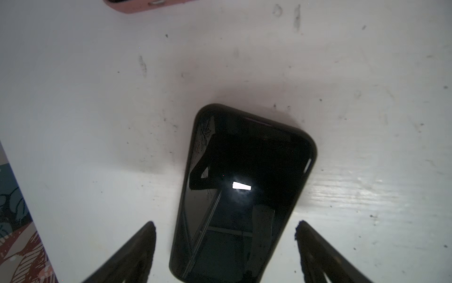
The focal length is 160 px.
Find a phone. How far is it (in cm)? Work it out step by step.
Pixel: (250, 161)
Opposite edges: (182, 189), (291, 211)
Apparent size = sqrt((291 - 182)^2 + (211 - 189)^2) = 111 px
Actual size: about 7.6 cm
Distance = focal length * actual size / apparent size = 160 * 7.6 / 111 = 11.0 cm
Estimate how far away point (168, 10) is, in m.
0.096
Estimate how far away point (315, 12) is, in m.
0.080
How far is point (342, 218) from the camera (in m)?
0.104
